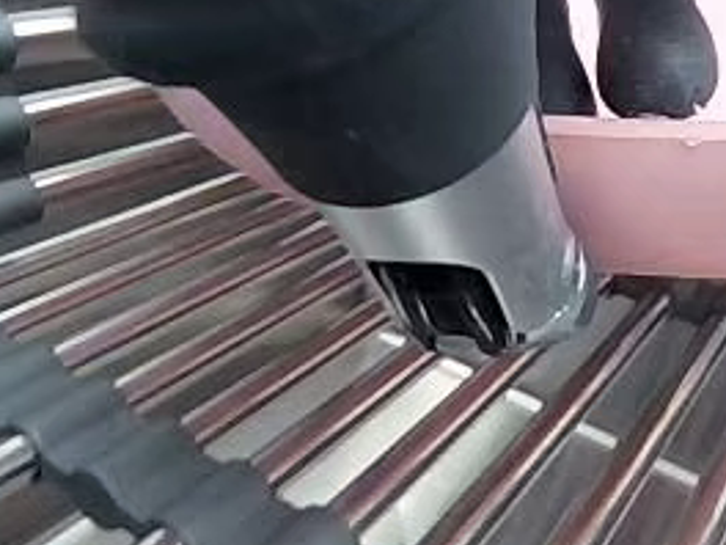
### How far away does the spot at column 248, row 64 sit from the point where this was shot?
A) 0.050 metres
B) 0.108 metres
A)

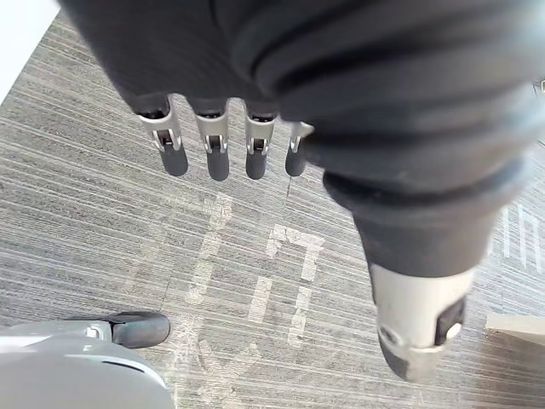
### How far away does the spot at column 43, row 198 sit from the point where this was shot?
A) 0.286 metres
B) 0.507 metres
B)

